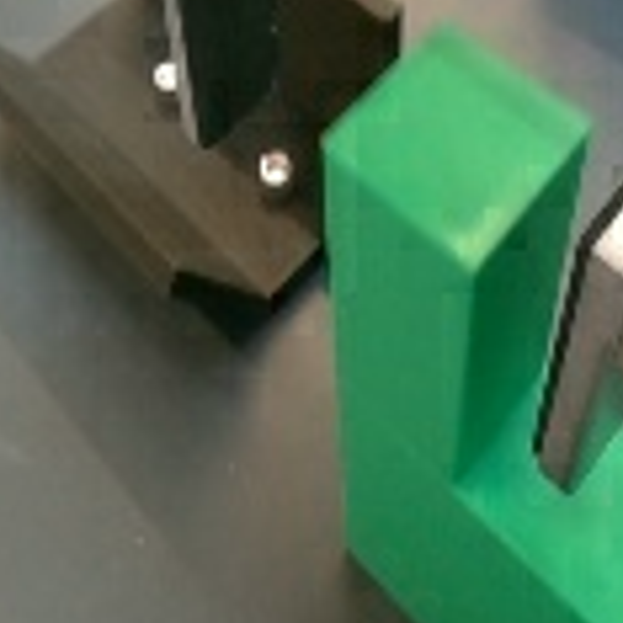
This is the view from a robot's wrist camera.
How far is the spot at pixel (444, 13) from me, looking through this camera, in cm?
~30.8cm.
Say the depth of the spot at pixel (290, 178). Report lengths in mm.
~256mm.
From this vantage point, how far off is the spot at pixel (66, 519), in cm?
~21.6cm.
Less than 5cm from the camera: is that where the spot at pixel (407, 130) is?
No.
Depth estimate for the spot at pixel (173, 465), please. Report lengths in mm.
~222mm.
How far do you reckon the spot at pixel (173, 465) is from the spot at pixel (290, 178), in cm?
~7.6cm.
